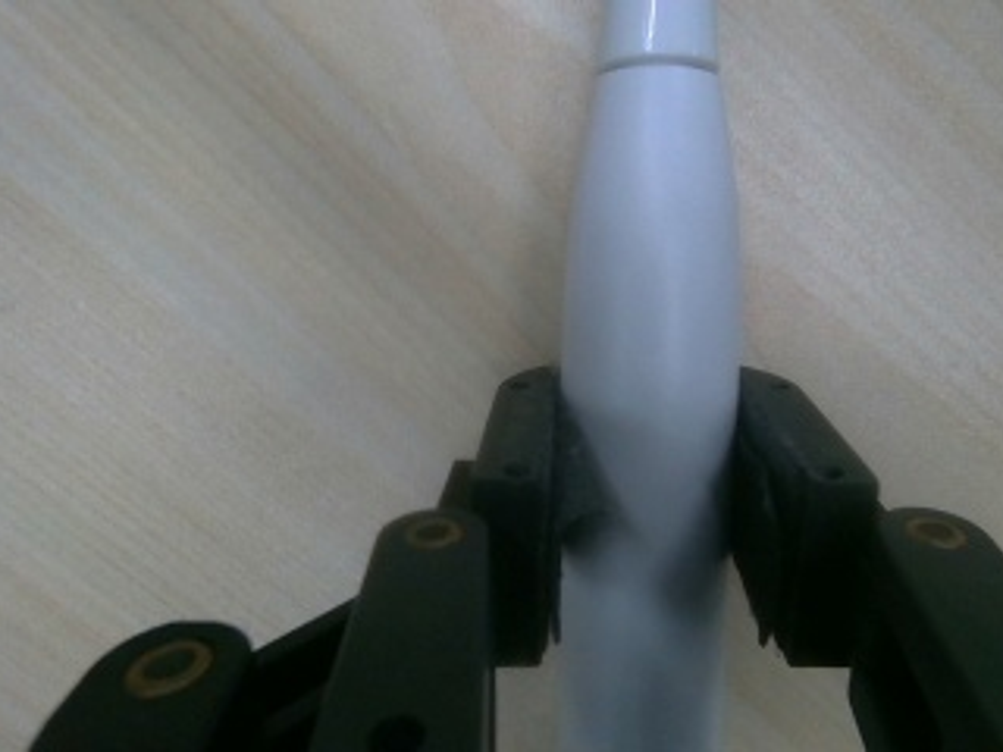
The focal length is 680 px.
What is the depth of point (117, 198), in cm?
10.9
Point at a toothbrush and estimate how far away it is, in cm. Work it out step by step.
Location: (650, 330)
Edges: (562, 376), (738, 376)
Size in the image = 738 - 562 = 176 px
Physical size ~ 2.3 cm
Distance from the camera = focal length * physical size / size in the image = 680 * 2.3 / 176 = 8.9 cm
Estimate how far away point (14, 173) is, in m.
0.108
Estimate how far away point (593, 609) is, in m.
0.092
